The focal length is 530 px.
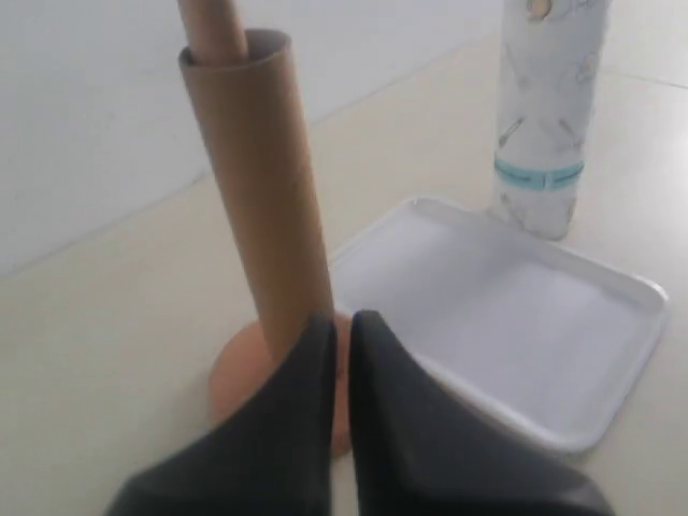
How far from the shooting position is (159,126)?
56.4cm

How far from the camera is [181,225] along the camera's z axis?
0.572 metres

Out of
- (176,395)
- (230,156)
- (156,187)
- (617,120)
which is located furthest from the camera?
(617,120)

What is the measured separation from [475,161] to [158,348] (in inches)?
15.67

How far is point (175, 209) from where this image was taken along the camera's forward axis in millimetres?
598

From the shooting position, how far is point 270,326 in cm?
32.7

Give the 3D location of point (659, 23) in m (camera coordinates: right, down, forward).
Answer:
(0.542, -0.360, 0.912)

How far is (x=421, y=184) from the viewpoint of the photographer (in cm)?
59.0

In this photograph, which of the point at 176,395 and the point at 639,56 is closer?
the point at 176,395

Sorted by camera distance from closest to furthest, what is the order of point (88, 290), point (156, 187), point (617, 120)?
1. point (88, 290)
2. point (156, 187)
3. point (617, 120)

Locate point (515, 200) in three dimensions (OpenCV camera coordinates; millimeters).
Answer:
(161, -31, 492)

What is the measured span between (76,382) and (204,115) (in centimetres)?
28.8

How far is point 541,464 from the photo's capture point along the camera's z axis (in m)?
0.060

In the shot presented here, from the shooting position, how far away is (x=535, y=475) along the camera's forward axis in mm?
57

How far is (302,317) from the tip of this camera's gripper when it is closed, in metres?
0.200

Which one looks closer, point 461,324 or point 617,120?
point 461,324

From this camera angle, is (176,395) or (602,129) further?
(602,129)

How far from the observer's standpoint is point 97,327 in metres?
0.462

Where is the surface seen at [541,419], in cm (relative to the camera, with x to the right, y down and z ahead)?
(13.4, 12.5, 35.8)

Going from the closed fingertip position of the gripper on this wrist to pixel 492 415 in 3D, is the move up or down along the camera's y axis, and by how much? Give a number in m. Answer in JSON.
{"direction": "down", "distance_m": 0.093}

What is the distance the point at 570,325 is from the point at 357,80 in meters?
0.455

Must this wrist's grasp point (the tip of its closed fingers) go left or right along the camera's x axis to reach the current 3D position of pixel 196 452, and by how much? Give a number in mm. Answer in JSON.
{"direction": "left", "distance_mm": 19}

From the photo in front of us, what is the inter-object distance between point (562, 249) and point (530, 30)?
0.197 metres

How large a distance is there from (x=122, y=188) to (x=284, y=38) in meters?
0.394

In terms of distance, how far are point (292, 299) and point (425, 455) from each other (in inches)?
9.68

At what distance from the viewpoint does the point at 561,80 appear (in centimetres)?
40.4

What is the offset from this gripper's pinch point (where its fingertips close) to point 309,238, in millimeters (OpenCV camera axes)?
(-19, -30, 161)
